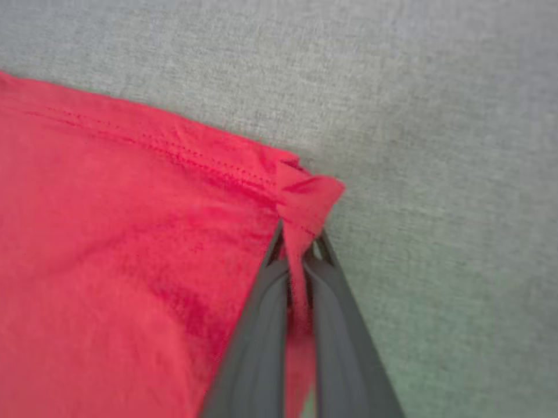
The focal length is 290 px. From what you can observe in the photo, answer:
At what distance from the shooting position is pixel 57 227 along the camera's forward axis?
13.8cm

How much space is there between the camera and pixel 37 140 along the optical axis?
14.4cm

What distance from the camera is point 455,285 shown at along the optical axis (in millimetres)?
114

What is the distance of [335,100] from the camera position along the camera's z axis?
0.126m

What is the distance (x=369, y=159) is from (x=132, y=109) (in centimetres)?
11.3

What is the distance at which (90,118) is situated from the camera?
0.139 m

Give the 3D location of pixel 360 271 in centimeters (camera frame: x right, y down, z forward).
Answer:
(3.4, 2.7, 12.0)

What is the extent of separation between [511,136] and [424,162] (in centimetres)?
4.0

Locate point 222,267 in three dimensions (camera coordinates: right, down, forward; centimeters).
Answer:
(-2.4, 2.5, 12.4)

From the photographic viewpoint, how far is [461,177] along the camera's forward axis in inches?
4.56

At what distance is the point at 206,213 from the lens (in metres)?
0.126

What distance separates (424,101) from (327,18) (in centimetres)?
6.0

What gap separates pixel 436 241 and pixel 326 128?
0.067 m

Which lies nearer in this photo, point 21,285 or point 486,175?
point 486,175

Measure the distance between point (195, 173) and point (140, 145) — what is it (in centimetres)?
3.1

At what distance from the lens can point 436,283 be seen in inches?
4.53

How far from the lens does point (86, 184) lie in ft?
0.450

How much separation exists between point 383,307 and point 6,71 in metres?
0.224

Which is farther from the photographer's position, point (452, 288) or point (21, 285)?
point (21, 285)

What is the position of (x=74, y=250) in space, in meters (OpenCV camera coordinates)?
(-0.095, 0.019, 0.135)
